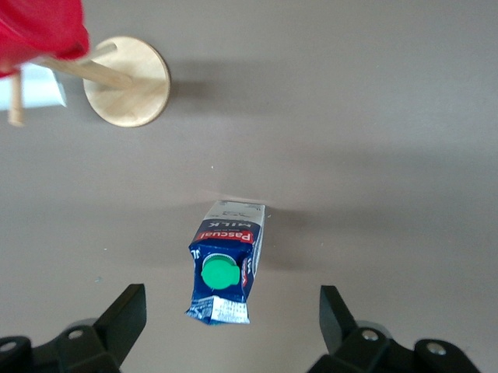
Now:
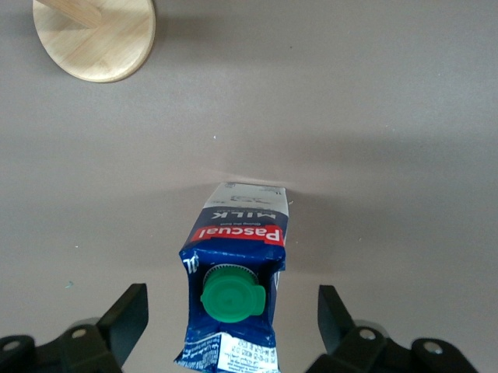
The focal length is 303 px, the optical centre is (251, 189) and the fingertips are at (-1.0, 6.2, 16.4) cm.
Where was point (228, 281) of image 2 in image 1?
[217, 264]
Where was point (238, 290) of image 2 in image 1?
[223, 269]
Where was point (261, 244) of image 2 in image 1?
[238, 242]
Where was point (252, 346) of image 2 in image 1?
[232, 303]
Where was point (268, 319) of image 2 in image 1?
[241, 287]
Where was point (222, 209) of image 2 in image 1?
[216, 220]
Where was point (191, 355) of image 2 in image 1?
[195, 308]
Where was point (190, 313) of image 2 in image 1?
[195, 283]
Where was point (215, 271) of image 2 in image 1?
[210, 258]
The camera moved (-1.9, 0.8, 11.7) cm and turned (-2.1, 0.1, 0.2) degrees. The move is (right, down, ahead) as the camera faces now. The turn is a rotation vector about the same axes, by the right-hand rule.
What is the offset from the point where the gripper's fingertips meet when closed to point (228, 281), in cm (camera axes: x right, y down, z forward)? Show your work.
Match in image 1: (217, 264)
Lens distortion: small
Without the rotation = (217, 264) rotated by (2.1, -0.1, -0.2) degrees = (217, 252)
Disparity in y = 252 - 281 = -29 px
Pixels from centre = 252 - 189 = 63 px
Depth = (focal length · move down - pixels from centre · move ahead) / disparity = (303 · 0.8 - 63 · 11.7) / (-29) = (242.4 - 737.1) / (-29) = -494.7 / (-29) = 17.1 cm
Right of the camera = (x - centre x) · depth / focal length = (228 - 251) · 17.1 / 303 = -1.3 cm
Down from the camera = (y - centre y) · depth / focal length = (281 - 189) · 17.1 / 303 = 5.2 cm
From the fingertips = (right, down, depth) - fingertips = (-1.3, 5.2, 17.1) - (-1.0, 6.2, 16.4) = (-0.3, -1.0, 0.7) cm
Would closing now pinch that exact spot? maybe
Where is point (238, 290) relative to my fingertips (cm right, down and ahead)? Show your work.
Match in image 1: (223, 269)
Lens distortion: small
Without the rotation = (223, 269) rotated by (2.1, -0.1, -0.2) degrees = (223, 257)
Disparity in y = 257 - 290 = -33 px
Pixels from centre = 257 - 189 = 68 px
Depth = (focal length · move down - pixels from centre · move ahead) / disparity = (303 · 0.8 - 68 · 11.7) / (-33) = (242.4 - 795.6) / (-33) = -553.2 / (-33) = 16.8 cm
Right of the camera = (x - centre x) · depth / focal length = (238 - 251) · 16.8 / 303 = -0.7 cm
Down from the camera = (y - centre y) · depth / focal length = (290 - 189) · 16.8 / 303 = 5.6 cm
From the fingertips = (right, down, depth) - fingertips = (-0.7, 5.6, 16.8) - (-1.0, 6.2, 16.4) = (0.3, -0.6, 0.4) cm
Would closing now pinch that exact spot? yes
